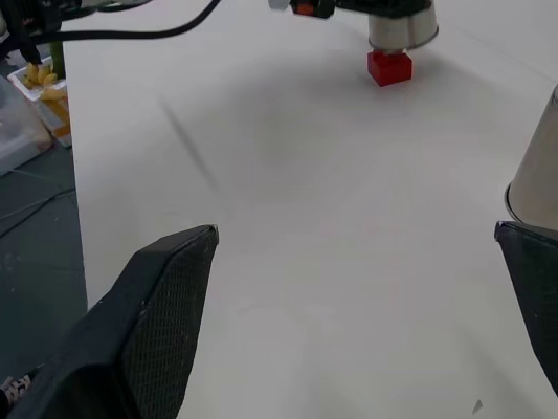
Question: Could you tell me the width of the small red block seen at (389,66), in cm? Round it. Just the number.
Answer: 3

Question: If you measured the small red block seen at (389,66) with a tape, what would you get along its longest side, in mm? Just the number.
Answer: 39

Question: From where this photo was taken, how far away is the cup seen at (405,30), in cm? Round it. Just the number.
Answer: 34

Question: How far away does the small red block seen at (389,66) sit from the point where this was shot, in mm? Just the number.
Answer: 360

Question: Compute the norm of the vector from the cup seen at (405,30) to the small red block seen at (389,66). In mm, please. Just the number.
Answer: 31

